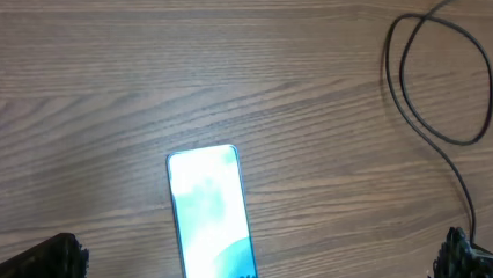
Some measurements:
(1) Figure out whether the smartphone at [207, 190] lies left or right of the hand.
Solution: Left.
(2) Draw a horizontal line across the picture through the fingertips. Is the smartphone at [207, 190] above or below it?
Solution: Above.
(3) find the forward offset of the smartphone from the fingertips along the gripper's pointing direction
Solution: Roughly 25.9cm.
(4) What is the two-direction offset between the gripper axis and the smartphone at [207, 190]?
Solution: Left 6.2cm, down 17.0cm.
